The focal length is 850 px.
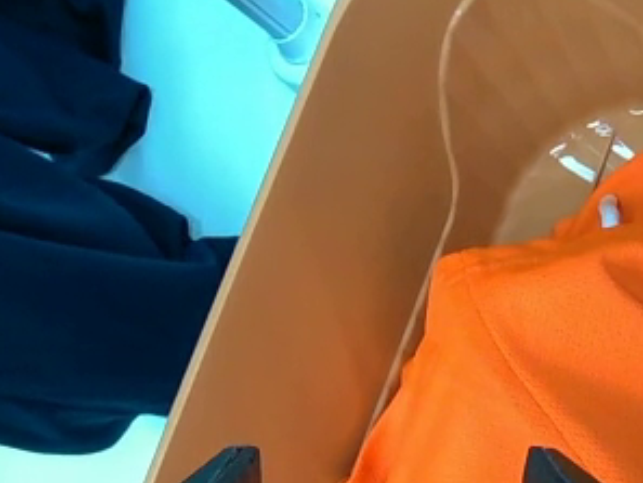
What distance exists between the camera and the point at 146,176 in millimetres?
571

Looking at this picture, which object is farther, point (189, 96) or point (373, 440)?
point (189, 96)

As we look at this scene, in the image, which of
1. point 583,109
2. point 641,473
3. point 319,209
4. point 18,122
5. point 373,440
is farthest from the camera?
point 18,122

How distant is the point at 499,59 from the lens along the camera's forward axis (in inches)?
13.21

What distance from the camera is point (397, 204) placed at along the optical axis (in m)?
0.337

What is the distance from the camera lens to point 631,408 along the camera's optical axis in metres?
0.240

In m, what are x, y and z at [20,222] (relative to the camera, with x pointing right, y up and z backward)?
(-0.126, 0.007, -0.373)

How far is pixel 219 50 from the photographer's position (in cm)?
56.9

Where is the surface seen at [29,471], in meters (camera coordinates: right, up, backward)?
(-0.188, -0.148, -0.548)

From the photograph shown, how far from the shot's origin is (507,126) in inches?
14.38

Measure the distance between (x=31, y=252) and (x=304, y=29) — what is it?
0.208 metres

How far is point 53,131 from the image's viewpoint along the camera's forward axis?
1.681 ft

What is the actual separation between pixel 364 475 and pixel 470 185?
131 mm

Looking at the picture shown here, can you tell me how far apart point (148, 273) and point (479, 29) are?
17.6cm

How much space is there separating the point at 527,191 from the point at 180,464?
20.4cm

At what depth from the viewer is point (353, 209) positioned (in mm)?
318

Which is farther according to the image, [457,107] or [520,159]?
[520,159]

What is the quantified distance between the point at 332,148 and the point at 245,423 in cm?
10.1

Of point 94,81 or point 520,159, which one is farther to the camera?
point 94,81

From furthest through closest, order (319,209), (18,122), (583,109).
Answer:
(18,122), (583,109), (319,209)

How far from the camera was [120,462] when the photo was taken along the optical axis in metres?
0.509

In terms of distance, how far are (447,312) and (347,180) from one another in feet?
0.202

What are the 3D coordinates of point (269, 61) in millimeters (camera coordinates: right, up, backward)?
(-31, 108, -542)
